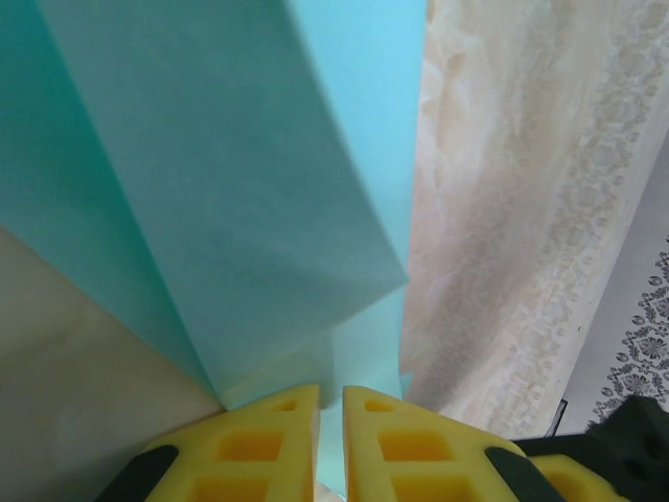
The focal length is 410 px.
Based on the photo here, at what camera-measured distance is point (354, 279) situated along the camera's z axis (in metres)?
0.091

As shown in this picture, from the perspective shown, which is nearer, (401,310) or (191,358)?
(191,358)

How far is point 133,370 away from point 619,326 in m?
0.681

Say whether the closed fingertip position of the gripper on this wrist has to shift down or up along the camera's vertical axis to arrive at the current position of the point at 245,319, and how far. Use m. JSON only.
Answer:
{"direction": "up", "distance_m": 0.023}

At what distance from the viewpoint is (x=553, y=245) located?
0.230 metres

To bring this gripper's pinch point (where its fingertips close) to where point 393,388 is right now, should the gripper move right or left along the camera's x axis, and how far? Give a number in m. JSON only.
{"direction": "right", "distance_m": 0.020}

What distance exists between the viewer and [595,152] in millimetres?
232

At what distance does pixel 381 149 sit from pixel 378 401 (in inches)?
2.00

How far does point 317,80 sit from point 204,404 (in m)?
0.059

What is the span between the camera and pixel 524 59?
12.4 centimetres

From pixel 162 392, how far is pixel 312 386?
0.109ft

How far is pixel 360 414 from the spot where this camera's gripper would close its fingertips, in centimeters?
2.0

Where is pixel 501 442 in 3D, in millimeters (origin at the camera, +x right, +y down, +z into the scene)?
(28, 30, 66)

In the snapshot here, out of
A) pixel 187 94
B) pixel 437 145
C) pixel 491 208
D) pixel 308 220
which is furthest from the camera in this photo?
pixel 491 208

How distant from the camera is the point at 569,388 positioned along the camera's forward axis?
62.7 cm

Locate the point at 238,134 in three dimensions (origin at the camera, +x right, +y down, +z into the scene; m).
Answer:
(-0.013, -0.017, 0.059)

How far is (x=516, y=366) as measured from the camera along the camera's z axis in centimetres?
26.5

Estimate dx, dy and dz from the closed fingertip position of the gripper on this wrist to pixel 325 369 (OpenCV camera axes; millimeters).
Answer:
(-1, -8, 0)

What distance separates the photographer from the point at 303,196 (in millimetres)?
72

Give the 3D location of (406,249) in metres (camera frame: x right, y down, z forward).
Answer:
(0.020, -0.001, 0.107)

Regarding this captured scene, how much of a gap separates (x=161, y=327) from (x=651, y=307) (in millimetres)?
677

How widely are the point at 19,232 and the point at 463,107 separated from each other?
0.325 feet

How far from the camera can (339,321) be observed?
92 mm

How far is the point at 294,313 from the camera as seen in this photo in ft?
0.263

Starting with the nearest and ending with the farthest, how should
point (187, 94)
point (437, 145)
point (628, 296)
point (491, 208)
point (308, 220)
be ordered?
point (187, 94) < point (308, 220) < point (437, 145) < point (491, 208) < point (628, 296)

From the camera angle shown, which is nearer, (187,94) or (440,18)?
(187,94)

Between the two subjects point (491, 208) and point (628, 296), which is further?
point (628, 296)
